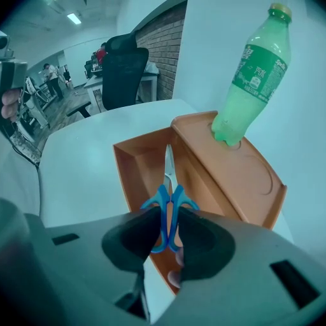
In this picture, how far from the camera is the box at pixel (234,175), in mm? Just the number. 124
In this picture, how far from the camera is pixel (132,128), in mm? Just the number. 267
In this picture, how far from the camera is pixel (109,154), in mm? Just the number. 215
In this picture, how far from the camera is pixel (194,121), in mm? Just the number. 183
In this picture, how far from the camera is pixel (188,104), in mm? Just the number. 380
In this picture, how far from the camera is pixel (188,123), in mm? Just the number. 180
